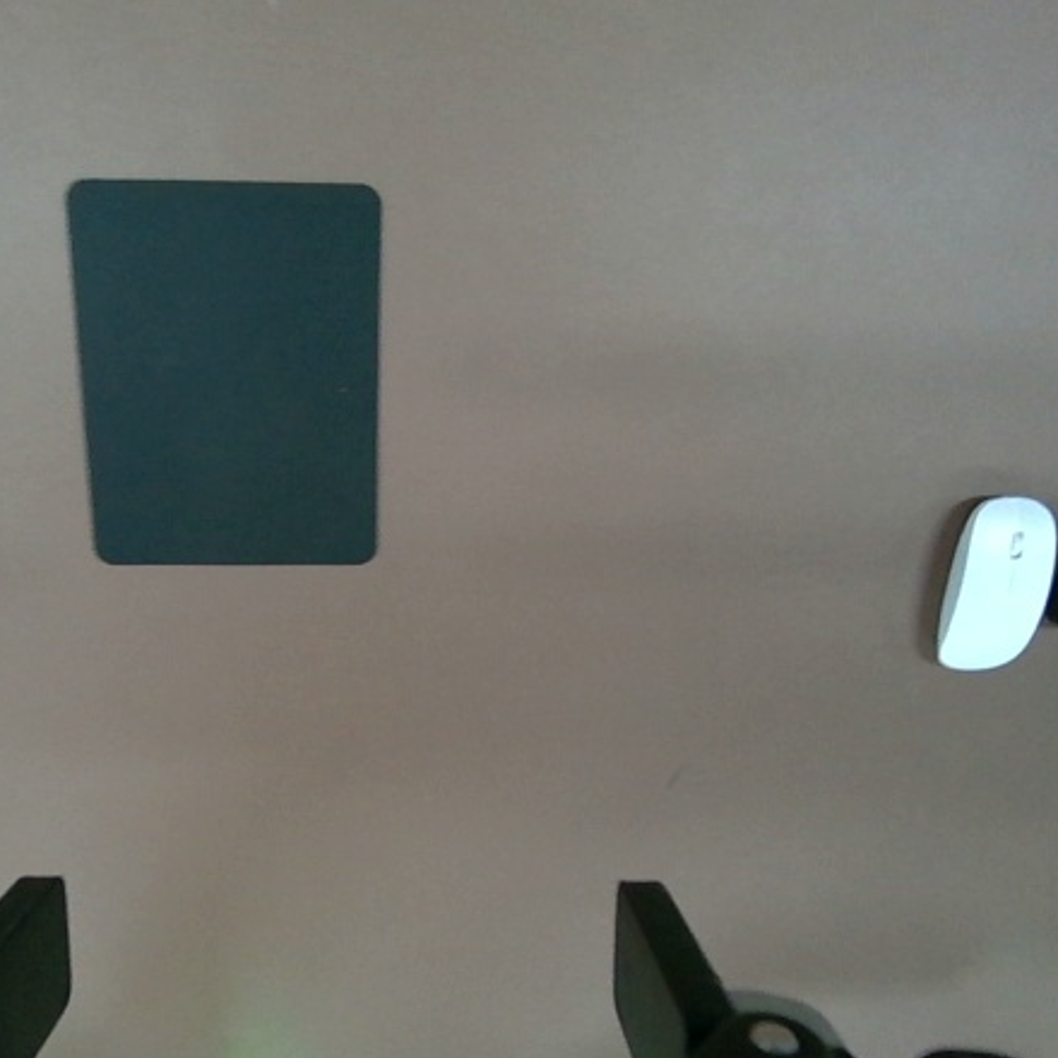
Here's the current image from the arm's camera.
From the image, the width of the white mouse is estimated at 63 millimeters.
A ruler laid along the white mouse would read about 110 millimeters.
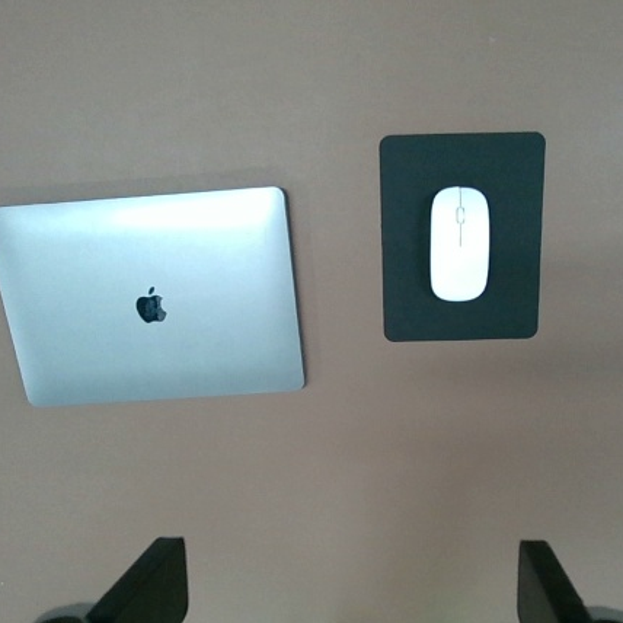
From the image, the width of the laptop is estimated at 211 millimeters.
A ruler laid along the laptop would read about 306 millimeters.
